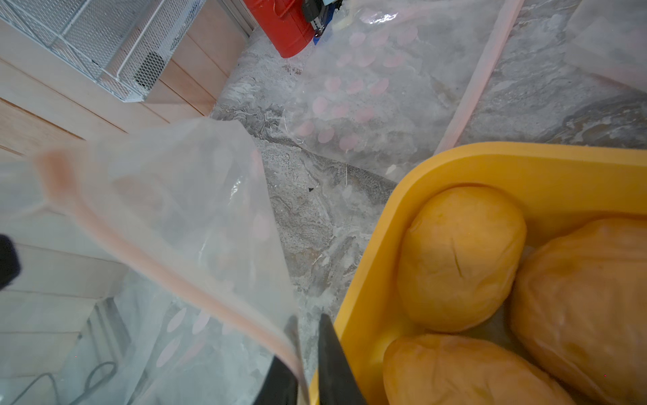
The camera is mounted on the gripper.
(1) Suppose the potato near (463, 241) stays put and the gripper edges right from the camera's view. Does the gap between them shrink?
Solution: Yes
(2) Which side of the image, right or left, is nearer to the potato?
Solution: Right
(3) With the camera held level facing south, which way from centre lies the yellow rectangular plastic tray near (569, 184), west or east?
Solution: West
